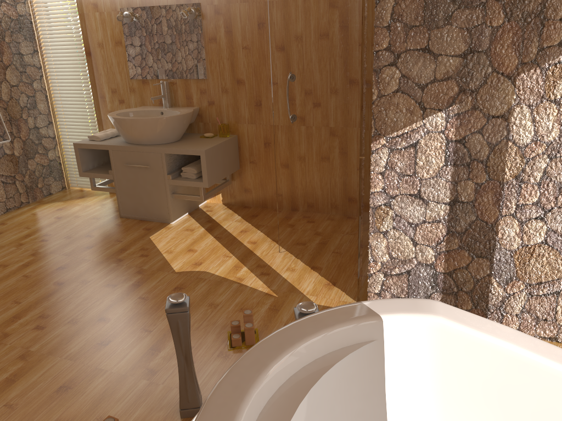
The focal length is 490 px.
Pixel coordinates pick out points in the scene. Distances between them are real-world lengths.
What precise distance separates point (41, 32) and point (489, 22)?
3672 millimetres

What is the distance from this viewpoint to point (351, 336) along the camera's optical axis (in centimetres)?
109

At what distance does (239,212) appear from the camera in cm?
375

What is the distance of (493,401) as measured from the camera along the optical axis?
111cm

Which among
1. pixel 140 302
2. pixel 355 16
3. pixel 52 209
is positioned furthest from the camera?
pixel 52 209

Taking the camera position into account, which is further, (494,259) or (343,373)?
(494,259)

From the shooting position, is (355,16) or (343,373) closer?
(343,373)

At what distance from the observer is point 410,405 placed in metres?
1.17

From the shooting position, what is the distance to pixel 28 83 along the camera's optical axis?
4.00 meters

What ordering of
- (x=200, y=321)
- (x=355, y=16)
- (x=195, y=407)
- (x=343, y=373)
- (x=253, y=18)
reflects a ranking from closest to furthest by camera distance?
(x=343, y=373) → (x=195, y=407) → (x=200, y=321) → (x=355, y=16) → (x=253, y=18)

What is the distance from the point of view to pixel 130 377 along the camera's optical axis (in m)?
1.99

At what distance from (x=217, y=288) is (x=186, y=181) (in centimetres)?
103

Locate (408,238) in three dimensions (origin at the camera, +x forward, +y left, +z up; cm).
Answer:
(215, -56, -12)

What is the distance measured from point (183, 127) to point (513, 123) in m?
2.33

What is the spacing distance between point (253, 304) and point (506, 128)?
142 centimetres

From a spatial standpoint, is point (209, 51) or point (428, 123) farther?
point (209, 51)

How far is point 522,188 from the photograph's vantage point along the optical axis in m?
1.91

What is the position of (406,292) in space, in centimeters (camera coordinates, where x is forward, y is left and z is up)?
(224, -58, -38)

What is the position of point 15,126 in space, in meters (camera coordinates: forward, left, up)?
(3.93, 2.14, 0.68)

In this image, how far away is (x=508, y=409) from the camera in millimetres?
1099

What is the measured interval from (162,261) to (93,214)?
116cm

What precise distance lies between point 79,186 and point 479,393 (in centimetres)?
412

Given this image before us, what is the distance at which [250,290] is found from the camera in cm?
262
